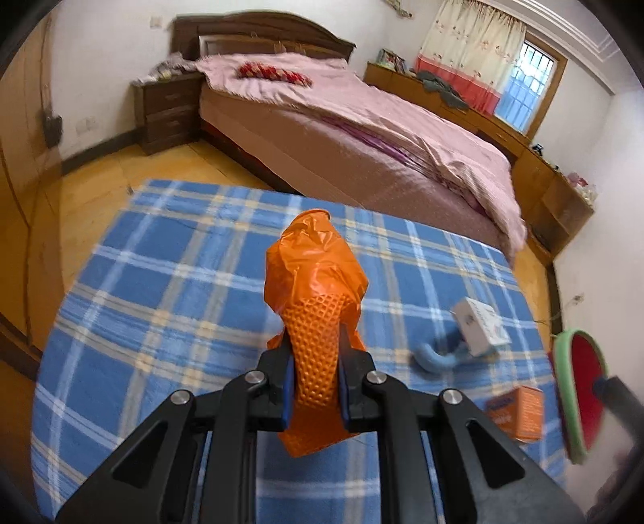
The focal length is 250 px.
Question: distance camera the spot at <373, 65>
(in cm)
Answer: 248.7 cm

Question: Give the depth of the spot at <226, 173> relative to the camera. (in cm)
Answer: 123.8 cm

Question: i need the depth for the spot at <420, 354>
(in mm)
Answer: 178 mm

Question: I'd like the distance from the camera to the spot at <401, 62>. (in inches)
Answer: 95.5 in

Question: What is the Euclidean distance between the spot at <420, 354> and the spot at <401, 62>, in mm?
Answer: 3820 mm

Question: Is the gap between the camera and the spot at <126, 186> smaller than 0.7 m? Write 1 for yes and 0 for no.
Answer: 0

